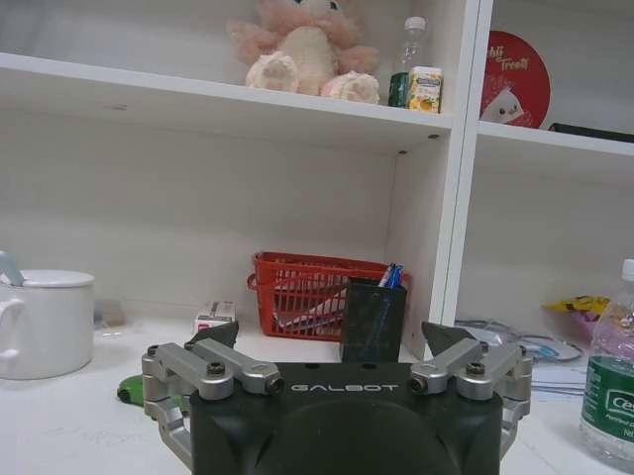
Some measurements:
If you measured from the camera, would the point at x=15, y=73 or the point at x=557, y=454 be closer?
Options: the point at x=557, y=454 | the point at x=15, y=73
the point at x=557, y=454
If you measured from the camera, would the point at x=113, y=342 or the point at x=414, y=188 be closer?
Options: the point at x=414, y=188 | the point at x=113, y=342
the point at x=113, y=342
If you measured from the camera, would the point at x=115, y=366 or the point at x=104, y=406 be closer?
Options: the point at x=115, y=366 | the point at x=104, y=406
the point at x=104, y=406
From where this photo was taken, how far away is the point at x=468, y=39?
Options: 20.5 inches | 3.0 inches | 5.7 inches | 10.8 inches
20.5 inches
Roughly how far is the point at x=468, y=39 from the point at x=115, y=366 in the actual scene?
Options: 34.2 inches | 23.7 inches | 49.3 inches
23.7 inches
